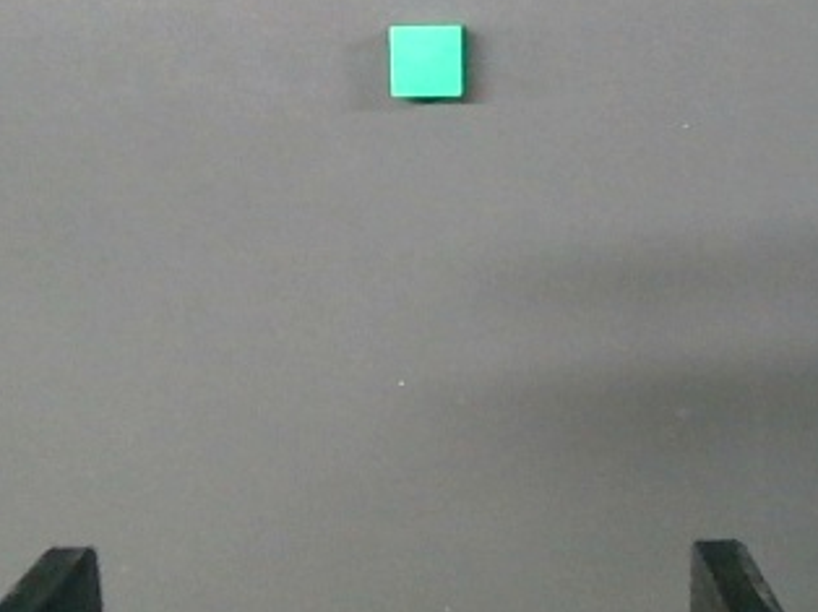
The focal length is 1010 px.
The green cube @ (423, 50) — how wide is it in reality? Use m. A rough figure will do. 0.04 meters.
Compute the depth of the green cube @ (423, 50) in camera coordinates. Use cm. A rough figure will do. 51 centimeters.
